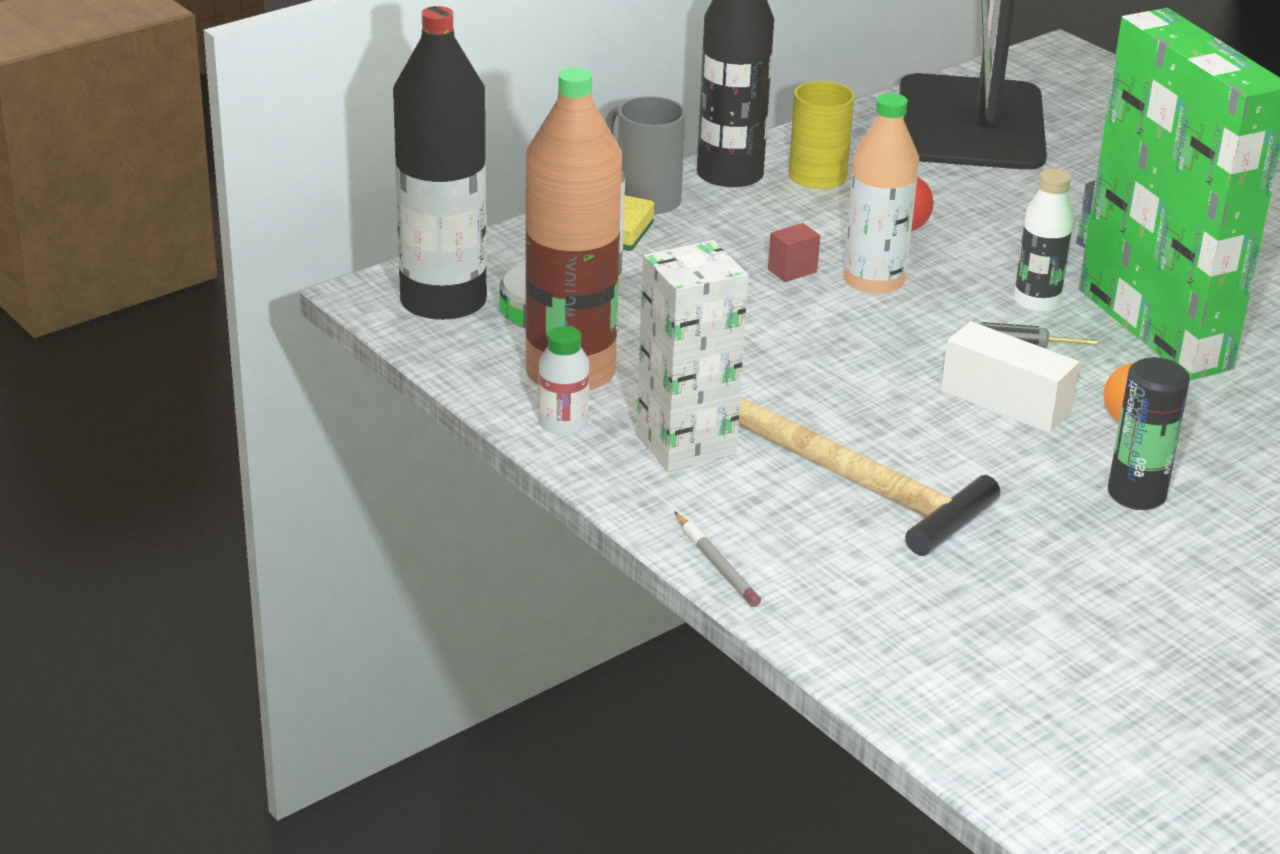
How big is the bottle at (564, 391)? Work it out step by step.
Physical size ≈ 10.3 cm
Edge pixels: (564, 326), (564, 434)
Size in the image = 434 − 326 = 108 px
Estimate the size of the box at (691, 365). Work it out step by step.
Physical size ≈ 20.5 cm
Edge pixels: (688, 466), (696, 244)
Size in the image = √((696 − 688)² + (466 − 244)²) = 222 px
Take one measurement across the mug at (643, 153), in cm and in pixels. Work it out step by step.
Physical size ≈ 11.5 cm
Edge pixels: (641, 198), (646, 96)
Size in the image = √((646 − 641)² + (198 − 96)²) = 102 px
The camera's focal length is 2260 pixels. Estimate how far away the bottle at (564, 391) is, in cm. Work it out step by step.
Distance from the camera = focal length × physical size ÷ size in the image = 2260 × 10.3 ÷ 108 = 215.5 cm
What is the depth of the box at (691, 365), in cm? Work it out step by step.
Distance from the camera = focal length × physical size ÷ size in the image = 2260 × 20.5 ÷ 222 = 208.7 cm
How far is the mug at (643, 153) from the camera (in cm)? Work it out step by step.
Distance from the camera = focal length × physical size ÷ size in the image = 2260 × 11.5 ÷ 102 = 254.8 cm
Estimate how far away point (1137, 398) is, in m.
1.968
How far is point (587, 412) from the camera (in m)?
2.109
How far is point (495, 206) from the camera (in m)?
2.587
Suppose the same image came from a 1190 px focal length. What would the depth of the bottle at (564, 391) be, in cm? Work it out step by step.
Distance from the camera = focal length × physical size ÷ size in the image = 1190 × 10.3 ÷ 108 = 113.5 cm
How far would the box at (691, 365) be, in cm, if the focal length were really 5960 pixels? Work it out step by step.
Distance from the camera = focal length × physical size ÷ size in the image = 5960 × 20.5 ÷ 222 = 550.4 cm
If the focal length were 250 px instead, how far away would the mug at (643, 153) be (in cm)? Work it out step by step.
Distance from the camera = focal length × physical size ÷ size in the image = 250 × 11.5 ÷ 102 = 28.2 cm
